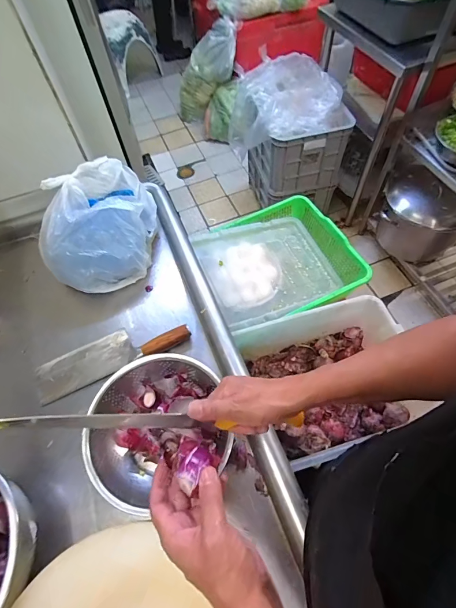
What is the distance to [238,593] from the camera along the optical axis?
0.28 metres

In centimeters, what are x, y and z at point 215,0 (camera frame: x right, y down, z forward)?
(-8.0, -195.1, 209.5)

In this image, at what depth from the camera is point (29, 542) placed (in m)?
0.44

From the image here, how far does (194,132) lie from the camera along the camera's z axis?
8.396 feet

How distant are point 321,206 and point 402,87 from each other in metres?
0.67

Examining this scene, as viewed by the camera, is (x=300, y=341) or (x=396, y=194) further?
(x=396, y=194)

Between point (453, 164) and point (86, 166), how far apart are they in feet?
4.13

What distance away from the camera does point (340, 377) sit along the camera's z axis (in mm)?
386

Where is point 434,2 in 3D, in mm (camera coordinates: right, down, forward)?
(717, -1050, 1132)

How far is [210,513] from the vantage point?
299mm

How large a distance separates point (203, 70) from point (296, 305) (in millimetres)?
2117

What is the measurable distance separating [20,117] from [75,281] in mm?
373

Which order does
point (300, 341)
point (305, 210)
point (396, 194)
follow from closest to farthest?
1. point (300, 341)
2. point (305, 210)
3. point (396, 194)

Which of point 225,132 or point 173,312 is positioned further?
point 225,132

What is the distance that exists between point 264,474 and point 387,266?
5.071 ft

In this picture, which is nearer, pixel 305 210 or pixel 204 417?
pixel 204 417

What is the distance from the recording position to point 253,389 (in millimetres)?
392

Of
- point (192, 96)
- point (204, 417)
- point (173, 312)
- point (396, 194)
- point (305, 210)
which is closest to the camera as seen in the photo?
point (204, 417)

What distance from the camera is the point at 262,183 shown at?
1.75 m

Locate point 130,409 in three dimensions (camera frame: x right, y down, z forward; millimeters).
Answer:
(-173, 187, 575)

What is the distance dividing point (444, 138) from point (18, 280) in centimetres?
144.7

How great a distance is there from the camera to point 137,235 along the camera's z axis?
0.70 metres

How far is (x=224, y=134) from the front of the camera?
2483 millimetres
